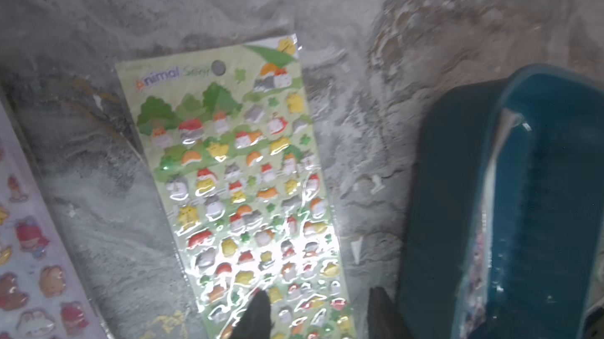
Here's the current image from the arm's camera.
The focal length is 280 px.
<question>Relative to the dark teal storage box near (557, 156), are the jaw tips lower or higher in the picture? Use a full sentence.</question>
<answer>The jaw tips are lower in the picture.</answer>
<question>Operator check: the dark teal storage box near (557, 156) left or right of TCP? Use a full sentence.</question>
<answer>Compared with the jaws, the dark teal storage box is off to the right.</answer>
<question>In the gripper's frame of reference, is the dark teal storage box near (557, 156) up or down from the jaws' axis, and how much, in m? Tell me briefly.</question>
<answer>Move the gripper 0.033 metres down.</answer>
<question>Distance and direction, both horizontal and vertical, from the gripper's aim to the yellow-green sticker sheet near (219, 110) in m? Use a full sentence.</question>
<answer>In its own frame, the gripper should go toward the yellow-green sticker sheet by 0.058 metres to the left and 0.030 metres up.</answer>
